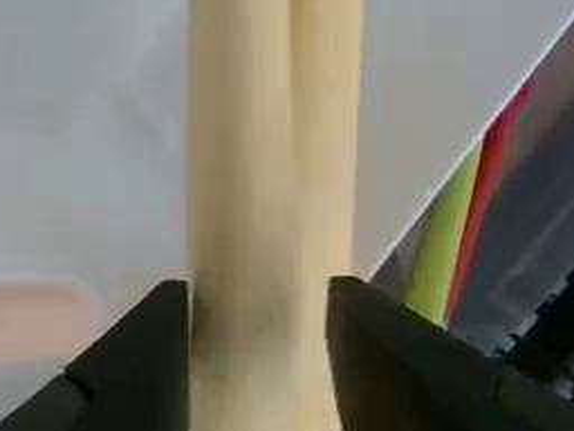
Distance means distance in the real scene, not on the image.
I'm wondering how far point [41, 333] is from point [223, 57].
That's roughly 16.0 cm.
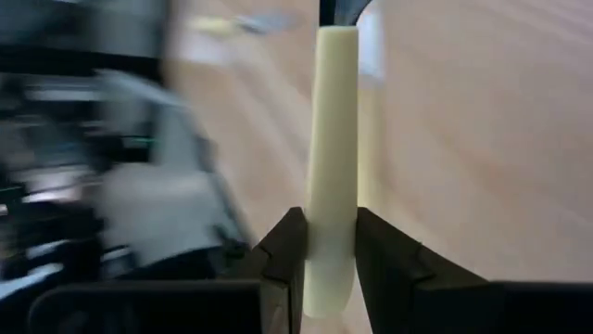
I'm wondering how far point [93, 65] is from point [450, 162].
That's roughly 60.9 cm.
